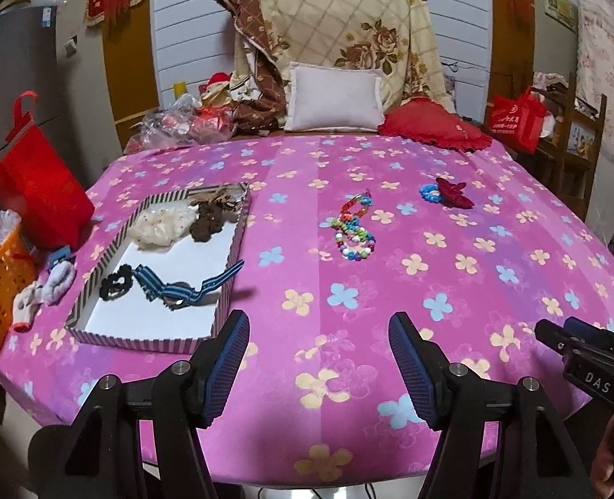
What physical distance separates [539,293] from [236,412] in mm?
417

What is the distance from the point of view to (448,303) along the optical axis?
0.286 meters

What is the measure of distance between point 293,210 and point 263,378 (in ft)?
0.973

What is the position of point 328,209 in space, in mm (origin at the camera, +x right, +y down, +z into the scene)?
(37, -70, 457)

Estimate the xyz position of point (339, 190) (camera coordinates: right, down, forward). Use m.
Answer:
(0.063, -0.117, 0.513)

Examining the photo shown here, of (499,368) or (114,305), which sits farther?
(114,305)

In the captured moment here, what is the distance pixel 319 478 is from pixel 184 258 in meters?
0.334

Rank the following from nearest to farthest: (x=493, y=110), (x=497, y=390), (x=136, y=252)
(x=497, y=390) → (x=136, y=252) → (x=493, y=110)

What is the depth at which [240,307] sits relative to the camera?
0.302 metres

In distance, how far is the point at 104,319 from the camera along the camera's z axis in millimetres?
279

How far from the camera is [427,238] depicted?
0.385 metres

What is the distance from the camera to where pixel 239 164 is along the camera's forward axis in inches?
25.53

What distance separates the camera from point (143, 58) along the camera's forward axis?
92.1 centimetres

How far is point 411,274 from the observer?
328mm

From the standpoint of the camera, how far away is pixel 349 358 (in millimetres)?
245

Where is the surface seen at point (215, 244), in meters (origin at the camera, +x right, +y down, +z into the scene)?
(-0.141, -0.008, 0.394)

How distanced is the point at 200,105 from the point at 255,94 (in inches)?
9.81

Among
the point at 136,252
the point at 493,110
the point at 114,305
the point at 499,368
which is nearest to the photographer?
the point at 499,368

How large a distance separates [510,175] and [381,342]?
69.4cm

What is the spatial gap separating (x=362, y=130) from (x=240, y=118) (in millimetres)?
492

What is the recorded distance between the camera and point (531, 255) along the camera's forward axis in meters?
0.338

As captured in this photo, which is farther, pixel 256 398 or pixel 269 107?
pixel 269 107

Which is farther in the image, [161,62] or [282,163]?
[161,62]
